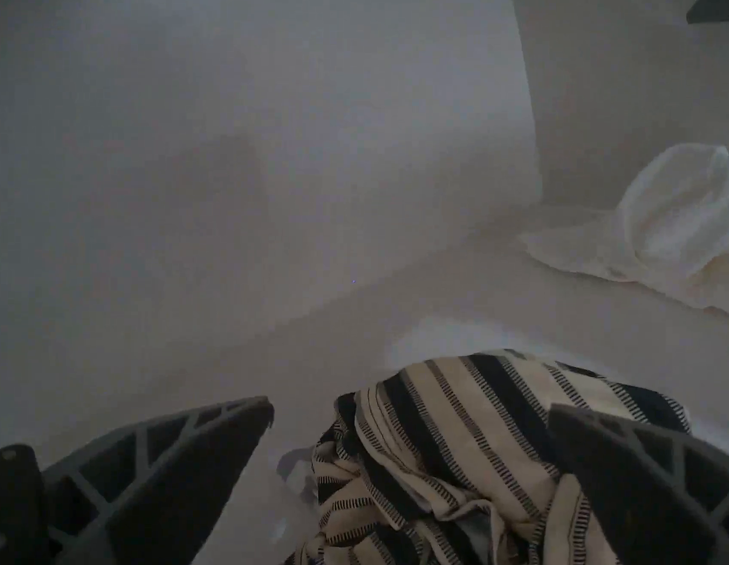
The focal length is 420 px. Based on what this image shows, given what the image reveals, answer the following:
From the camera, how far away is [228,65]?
0.497 meters

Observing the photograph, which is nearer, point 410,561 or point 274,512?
point 410,561

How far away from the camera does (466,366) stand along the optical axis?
9.55 inches

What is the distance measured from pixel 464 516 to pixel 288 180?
0.477 meters

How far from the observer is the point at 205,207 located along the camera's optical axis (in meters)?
0.531

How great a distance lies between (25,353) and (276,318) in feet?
1.058

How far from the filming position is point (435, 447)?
21.3 cm

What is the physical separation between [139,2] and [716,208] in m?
0.656

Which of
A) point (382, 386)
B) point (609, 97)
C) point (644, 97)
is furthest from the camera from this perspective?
point (609, 97)

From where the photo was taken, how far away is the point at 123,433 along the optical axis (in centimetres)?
8.0

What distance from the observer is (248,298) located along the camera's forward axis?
583 mm

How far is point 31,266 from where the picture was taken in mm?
465

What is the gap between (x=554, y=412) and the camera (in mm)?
100

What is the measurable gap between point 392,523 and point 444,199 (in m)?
0.546

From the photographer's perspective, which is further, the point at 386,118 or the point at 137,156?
the point at 386,118

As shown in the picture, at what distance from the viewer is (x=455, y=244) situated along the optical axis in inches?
27.49

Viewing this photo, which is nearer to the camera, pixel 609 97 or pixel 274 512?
pixel 274 512

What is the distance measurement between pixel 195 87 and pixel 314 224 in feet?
0.744

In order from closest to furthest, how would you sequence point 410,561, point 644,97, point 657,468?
point 657,468, point 410,561, point 644,97

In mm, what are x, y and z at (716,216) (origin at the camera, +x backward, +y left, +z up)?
(-343, -337, 65)

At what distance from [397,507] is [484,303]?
334 mm

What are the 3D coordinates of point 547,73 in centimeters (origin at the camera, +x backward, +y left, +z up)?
(-62.2, -29.0, 33.9)

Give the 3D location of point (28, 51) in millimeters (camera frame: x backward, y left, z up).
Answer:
(-405, 380, 256)
